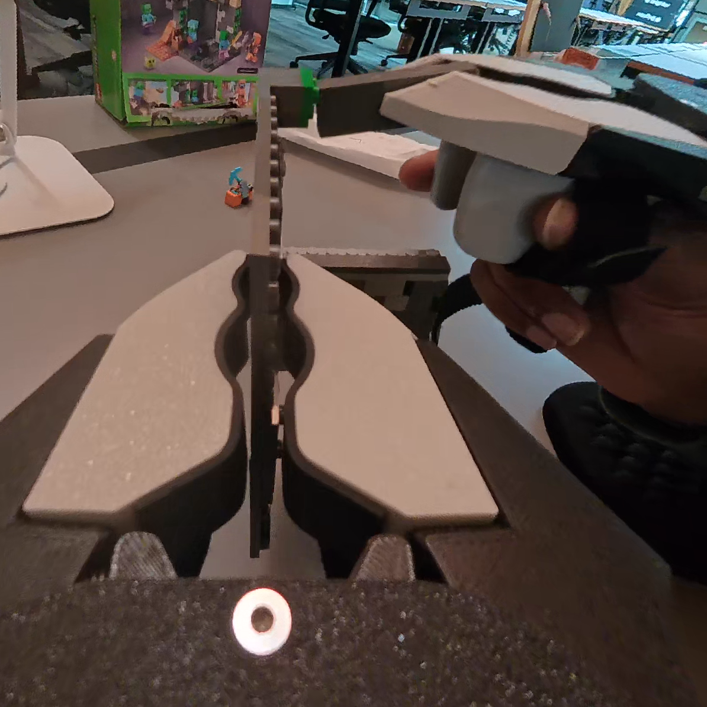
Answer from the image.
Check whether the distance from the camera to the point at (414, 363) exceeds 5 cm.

yes

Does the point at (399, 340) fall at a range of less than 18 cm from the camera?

yes

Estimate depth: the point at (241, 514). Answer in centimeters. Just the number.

23.4

